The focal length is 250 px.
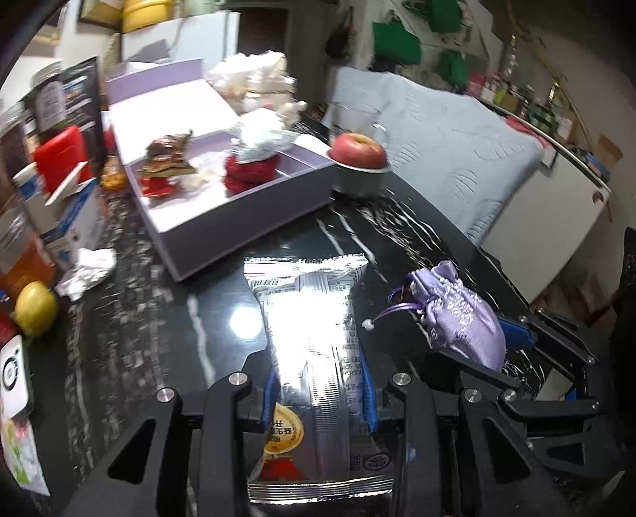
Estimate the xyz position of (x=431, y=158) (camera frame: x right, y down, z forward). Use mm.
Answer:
(255, -247, 460)

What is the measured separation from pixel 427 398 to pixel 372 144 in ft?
1.036

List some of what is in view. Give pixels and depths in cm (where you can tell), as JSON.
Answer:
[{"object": "lemon", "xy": [35, 308]}, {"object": "lavender box", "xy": [246, 206], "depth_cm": 22.3}, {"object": "silver snack packet", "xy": [314, 338], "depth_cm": 8.9}]

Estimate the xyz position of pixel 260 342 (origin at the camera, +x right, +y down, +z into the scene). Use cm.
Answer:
(-4.3, 5.7, 18.1)

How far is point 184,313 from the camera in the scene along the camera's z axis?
187 millimetres

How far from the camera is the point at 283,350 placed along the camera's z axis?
87 millimetres

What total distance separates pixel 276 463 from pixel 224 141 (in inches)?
17.50

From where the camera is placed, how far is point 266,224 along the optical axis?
25.9cm

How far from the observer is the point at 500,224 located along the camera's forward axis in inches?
48.72

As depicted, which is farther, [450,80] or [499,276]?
[450,80]

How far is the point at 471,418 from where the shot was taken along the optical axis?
0.053 metres

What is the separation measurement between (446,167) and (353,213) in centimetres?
29.9

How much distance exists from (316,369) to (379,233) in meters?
0.237

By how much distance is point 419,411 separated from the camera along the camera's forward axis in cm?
6.1

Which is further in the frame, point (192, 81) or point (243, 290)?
point (192, 81)

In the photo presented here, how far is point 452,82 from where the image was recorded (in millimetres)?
1554

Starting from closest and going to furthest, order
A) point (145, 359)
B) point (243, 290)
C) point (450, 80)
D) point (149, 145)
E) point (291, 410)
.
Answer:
point (291, 410) < point (145, 359) < point (243, 290) < point (149, 145) < point (450, 80)

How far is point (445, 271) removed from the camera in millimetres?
124
